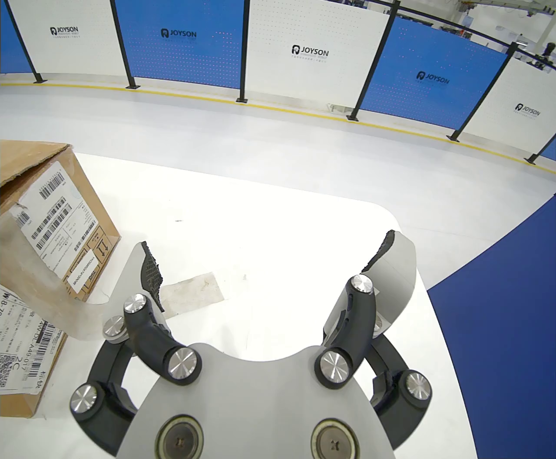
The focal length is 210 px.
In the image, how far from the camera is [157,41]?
2248mm

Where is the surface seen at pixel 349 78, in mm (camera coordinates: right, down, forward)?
(987, -1709, 2394)

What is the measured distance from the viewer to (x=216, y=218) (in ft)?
1.26

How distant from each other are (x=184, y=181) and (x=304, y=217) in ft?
0.86

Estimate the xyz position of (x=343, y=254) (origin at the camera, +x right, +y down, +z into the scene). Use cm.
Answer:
(13.4, 5.9, 36.6)

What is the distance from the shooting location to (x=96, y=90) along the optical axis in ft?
8.01

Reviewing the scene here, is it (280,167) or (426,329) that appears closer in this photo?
(426,329)

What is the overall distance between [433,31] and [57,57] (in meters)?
4.44

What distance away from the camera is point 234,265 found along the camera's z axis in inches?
12.76

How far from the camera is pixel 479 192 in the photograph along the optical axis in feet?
6.51

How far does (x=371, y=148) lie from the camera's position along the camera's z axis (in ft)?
7.43

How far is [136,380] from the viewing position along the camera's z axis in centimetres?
21.4

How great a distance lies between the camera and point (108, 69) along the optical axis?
8.123 feet

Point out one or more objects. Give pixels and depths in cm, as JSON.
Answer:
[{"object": "white shipping label", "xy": [57, 209], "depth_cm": 20.7}]

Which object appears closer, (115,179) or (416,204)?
(115,179)

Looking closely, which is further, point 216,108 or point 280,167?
point 216,108

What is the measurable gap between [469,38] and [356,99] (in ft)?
4.39

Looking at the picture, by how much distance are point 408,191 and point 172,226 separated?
2.07 metres
